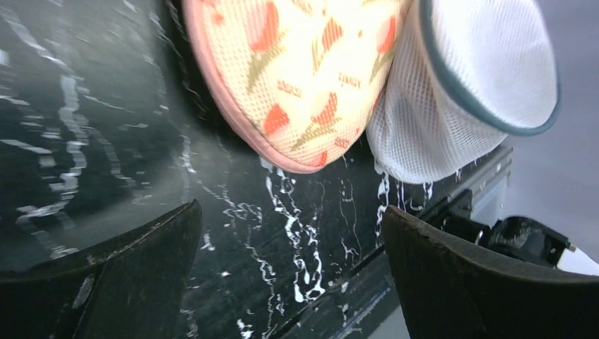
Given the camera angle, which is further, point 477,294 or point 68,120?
point 68,120

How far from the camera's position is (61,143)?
0.542ft

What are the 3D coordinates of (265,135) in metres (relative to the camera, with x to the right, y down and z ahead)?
(-0.018, -0.022, 0.187)

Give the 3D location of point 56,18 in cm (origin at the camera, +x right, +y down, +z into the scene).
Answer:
(-12.1, -7.8, 15.3)

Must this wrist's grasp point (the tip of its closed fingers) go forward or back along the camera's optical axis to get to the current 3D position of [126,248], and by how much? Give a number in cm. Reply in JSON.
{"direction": "back", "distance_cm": 6.0}

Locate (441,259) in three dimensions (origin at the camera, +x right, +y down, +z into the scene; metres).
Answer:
(0.043, 0.026, 0.089)

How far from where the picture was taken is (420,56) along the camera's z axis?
9.15 inches

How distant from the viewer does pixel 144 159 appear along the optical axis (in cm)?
19.4

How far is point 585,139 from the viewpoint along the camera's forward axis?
0.532 metres

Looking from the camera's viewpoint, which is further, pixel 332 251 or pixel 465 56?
pixel 332 251

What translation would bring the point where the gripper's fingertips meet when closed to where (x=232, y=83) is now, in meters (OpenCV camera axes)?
(-0.032, -0.068, 0.021)

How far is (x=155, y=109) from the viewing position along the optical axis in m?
0.192

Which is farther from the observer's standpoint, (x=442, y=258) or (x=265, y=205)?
(x=265, y=205)

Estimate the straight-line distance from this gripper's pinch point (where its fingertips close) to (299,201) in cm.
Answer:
13.9

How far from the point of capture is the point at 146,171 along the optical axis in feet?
0.645

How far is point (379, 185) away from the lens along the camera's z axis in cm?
36.4

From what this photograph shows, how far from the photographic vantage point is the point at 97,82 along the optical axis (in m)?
0.170

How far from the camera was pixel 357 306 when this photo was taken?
15.53 inches

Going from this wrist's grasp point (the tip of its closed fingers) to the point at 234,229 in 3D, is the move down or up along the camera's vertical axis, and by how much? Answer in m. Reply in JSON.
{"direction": "down", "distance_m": 0.028}

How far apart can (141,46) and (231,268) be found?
17.7 cm

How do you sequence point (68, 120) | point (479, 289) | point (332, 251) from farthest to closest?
point (332, 251) > point (68, 120) > point (479, 289)

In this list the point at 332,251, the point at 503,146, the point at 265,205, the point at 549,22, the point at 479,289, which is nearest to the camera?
the point at 479,289

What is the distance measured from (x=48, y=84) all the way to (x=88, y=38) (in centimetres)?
3.2

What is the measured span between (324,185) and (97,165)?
0.637ft

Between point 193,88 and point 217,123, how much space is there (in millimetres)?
29

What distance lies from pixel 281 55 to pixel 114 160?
0.395ft

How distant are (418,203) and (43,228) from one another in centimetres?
41.7
